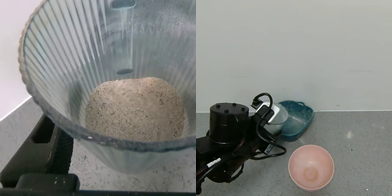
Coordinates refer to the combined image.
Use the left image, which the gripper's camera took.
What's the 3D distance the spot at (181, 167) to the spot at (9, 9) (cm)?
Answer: 39.6cm.
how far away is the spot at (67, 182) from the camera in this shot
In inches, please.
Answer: 2.4in.
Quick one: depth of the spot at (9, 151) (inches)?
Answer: 19.2in.
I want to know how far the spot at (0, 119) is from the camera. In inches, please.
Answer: 22.1in.
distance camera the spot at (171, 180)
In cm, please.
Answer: 24.6cm.
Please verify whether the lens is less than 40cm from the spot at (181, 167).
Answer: Yes.
